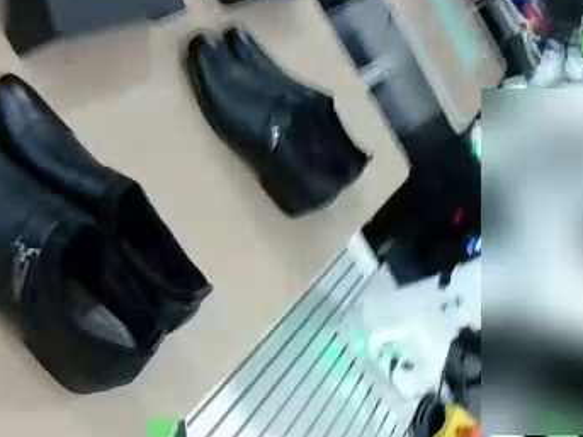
How much depth separates point (x=101, y=295) from point (x=60, y=106)?
[A] 7 centimetres [B] 14 centimetres [C] 27 centimetres
-> B
How much depth separates the slatted floor panel at (x=281, y=436) from point (x=398, y=50)?
[A] 83 centimetres [B] 202 centimetres [C] 129 centimetres [D] 53 centimetres
-> C
How much depth separates point (x=138, y=405) from point (x=374, y=45)?
[A] 164 centimetres [B] 77 centimetres
-> A
How much depth separates point (x=373, y=22) from point (x=495, y=68)?
[A] 93 centimetres [B] 25 centimetres [C] 48 centimetres
-> C
What's the straight distance from point (x=60, y=106) over to the slatted floor panel at (x=281, y=436)?
[A] 98 centimetres [B] 15 centimetres [C] 53 centimetres [D] 29 centimetres
-> C
